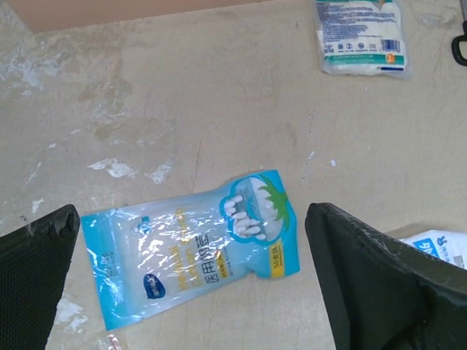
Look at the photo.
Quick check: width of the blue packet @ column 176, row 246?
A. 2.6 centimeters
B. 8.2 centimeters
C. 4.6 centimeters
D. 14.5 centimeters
B.
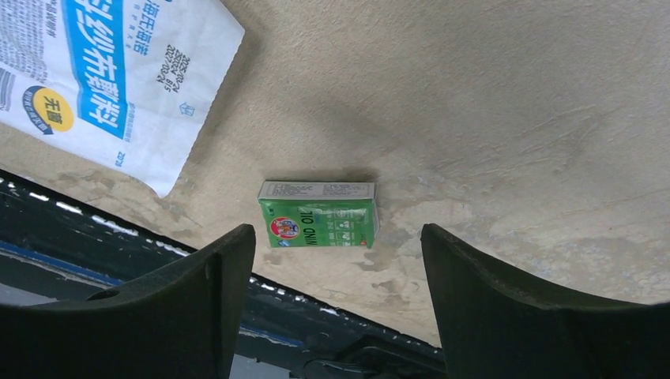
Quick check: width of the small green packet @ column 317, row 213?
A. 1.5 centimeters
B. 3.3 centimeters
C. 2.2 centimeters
B.
